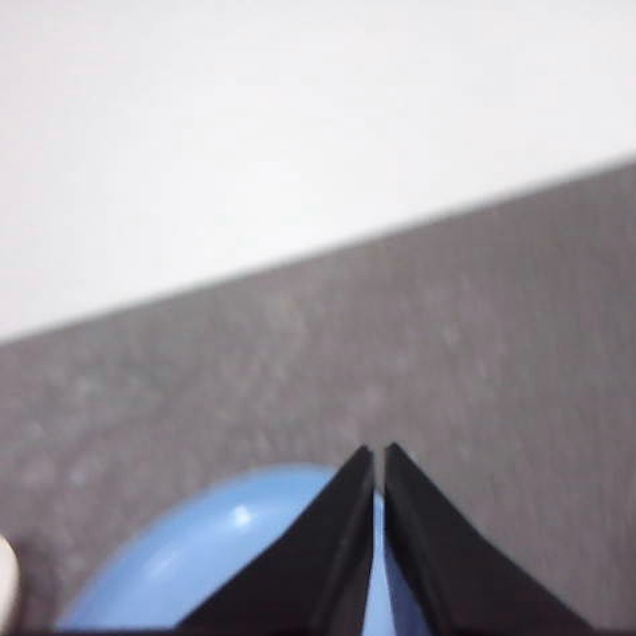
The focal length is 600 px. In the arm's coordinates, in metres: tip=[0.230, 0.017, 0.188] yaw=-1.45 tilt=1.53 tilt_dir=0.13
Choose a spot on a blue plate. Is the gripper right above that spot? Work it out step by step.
Blue plate: at (232, 550)
Where the gripper would land: below the image
Offset right in the image ≈ -0.146 m
Offset up in the image ≈ 0.170 m
Image right, in the arm's axes = (cos(yaw), sin(yaw)) = (cos(-1.45), sin(-1.45)) = (0.121, -0.993)
Image up, in the arm's axes = (-sin(yaw), cos(yaw)) = (0.993, 0.121)
Move = offset right * image right + offset up * image up = -0.146 * (0.121, -0.993) + 0.170 * (0.993, 0.121) = (0.151, 0.166) m
Target = tip + move = (0.230, 0.017) + (0.151, 0.166) = (0.381, 0.183) m
Distance to move = sqrt(0.151^2 + 0.166^2) = 0.224 m
Lined up (within 0.02 m)? 0.224 >= 0.02, so no
